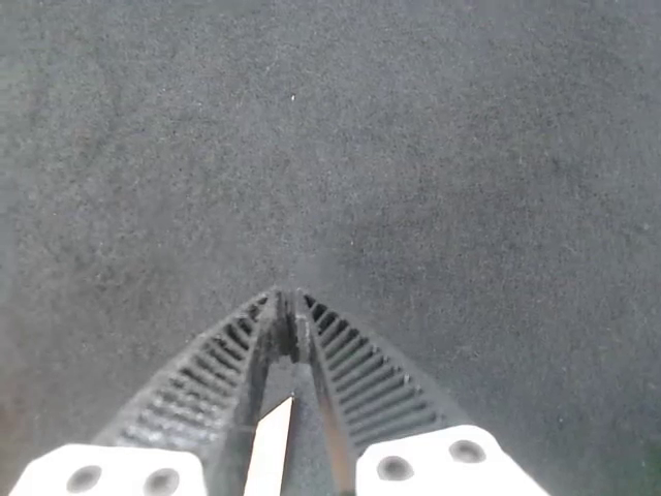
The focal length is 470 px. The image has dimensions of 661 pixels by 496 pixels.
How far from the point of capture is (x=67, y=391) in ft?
0.528

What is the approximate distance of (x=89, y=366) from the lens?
162mm

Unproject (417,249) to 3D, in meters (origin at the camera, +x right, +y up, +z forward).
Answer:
(0.033, -0.003, 0.167)

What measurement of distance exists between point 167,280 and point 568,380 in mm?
143

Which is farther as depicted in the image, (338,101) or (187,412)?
(338,101)

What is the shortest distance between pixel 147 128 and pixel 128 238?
4.1 centimetres

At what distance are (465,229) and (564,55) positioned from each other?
0.076m

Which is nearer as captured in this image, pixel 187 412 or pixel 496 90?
pixel 187 412

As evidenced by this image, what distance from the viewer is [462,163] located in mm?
171

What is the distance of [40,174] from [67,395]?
0.259 ft

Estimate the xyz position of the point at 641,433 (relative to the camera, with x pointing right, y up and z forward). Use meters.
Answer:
(0.108, -0.066, 0.159)

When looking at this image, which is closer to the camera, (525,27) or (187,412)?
(187,412)

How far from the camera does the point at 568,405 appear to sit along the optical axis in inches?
6.32

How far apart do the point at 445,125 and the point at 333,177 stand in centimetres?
4.6

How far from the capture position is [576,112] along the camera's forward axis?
173 mm

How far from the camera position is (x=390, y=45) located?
6.93 inches

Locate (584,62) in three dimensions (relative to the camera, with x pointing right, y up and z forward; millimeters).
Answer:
(96, 66, 175)

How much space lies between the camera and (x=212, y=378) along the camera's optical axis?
0.095m

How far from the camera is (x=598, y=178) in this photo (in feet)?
0.557

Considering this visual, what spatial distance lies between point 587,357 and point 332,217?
0.329ft

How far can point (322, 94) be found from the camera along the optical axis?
17.4 centimetres
